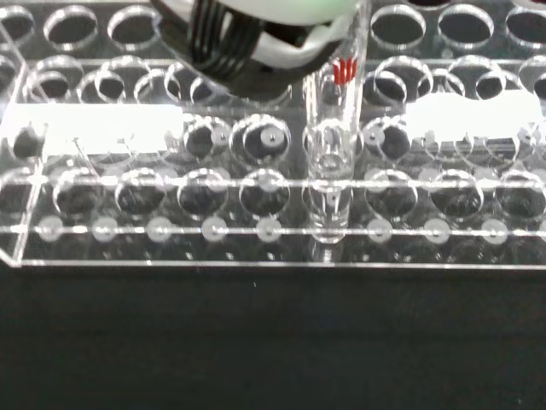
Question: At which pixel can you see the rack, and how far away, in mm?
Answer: (171,205), 234 mm

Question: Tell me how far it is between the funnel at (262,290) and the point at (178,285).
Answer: funnel not found

